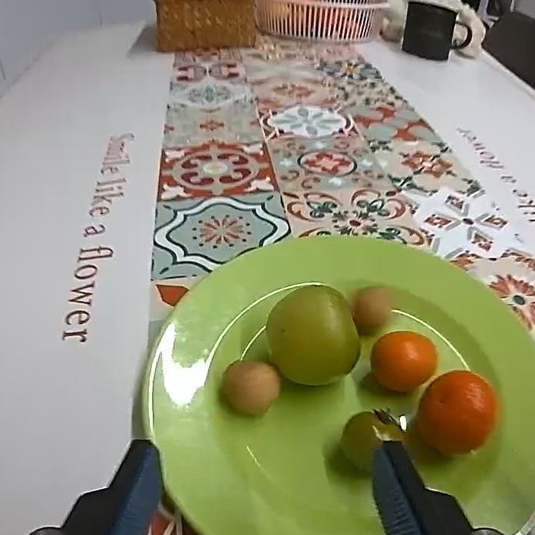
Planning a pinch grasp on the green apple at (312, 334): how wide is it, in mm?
43 mm

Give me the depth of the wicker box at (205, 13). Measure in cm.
60.2 cm

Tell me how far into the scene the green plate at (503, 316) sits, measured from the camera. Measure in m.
0.260 m

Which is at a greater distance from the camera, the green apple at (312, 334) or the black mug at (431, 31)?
the black mug

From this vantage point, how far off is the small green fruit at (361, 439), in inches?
8.0 in

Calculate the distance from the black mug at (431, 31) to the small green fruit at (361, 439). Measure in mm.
725 mm

